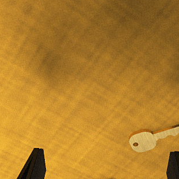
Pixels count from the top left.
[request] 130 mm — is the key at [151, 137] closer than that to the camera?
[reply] no
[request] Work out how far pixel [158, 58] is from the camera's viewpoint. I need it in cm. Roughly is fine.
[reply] around 19 cm
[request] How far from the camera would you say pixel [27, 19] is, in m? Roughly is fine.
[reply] around 0.18 m
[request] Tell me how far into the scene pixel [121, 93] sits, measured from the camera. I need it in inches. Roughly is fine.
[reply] around 8 in
